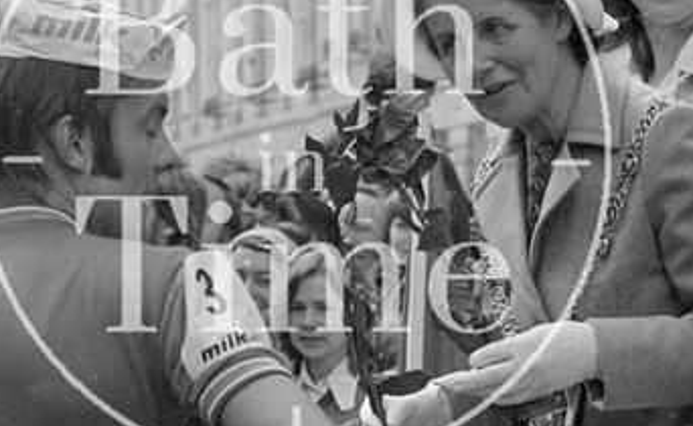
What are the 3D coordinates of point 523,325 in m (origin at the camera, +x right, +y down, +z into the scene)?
(0.29, 0.19, 3.92)

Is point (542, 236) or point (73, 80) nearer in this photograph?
point (73, 80)

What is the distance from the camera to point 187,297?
296 centimetres

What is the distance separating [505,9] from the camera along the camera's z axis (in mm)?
3788

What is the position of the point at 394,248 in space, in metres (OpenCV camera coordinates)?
(0.09, 0.07, 4.40)

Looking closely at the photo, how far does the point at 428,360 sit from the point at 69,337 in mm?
1227

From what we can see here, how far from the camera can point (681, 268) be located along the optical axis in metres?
3.77

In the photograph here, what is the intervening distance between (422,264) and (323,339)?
11.4 feet

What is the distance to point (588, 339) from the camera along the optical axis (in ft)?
12.0

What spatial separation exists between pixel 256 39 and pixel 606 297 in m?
13.0

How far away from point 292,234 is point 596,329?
4.54 metres

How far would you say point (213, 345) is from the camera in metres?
2.90

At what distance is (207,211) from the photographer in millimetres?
9381

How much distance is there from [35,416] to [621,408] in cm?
110

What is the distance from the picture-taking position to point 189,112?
55.7 ft

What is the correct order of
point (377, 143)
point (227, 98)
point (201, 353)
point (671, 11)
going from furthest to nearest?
point (227, 98)
point (671, 11)
point (377, 143)
point (201, 353)

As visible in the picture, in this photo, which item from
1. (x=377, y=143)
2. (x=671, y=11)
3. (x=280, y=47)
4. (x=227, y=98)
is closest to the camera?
(x=377, y=143)

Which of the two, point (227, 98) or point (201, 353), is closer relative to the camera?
point (201, 353)

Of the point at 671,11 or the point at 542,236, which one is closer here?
the point at 542,236

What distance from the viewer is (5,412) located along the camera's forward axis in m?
3.02

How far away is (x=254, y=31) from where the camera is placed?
1649 centimetres

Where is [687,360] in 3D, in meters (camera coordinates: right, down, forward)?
(0.54, 0.23, 3.74)

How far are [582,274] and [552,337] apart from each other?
281 millimetres
